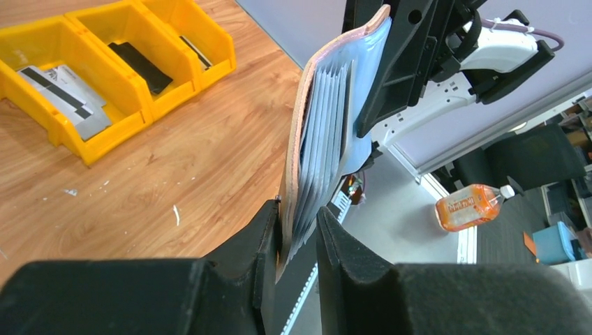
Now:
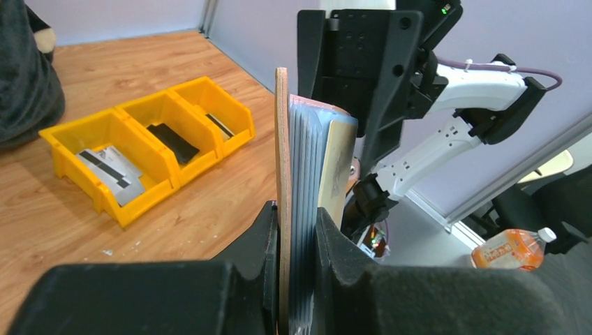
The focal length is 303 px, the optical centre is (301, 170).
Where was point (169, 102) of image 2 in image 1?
[135, 16]
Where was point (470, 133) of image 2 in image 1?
[470, 91]
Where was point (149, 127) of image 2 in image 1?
[110, 45]
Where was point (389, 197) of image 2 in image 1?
[378, 148]
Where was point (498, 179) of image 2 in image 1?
[474, 136]
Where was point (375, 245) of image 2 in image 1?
[352, 192]
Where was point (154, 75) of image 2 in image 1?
out of view
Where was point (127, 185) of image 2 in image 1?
[88, 115]
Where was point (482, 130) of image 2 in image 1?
[482, 89]
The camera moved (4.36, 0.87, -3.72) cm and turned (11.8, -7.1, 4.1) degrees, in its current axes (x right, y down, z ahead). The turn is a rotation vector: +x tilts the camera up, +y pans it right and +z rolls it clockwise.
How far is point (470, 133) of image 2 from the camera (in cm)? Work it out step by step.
Match in image 1: (470, 91)
Lens distortion: small
With the camera's turn undone = (470, 91) rotated by (-11.8, 7.1, -4.1) degrees = (511, 138)
Disparity in x = 511 − 470 = 41 px
Pixels from centre = 511 − 301 = 210 px
Depth = (focal length × move right − pixels from centre × move ahead) / disparity = (303 × 4.36 − 210 × (-3.72)) / 41 = (1321.08 − (-781.2)) / 41 = 2102.28 / 41 = 51.3 cm
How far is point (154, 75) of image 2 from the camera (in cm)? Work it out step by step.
Match in image 1: out of view, so can't triangulate
Depth ≈ 74.9 cm
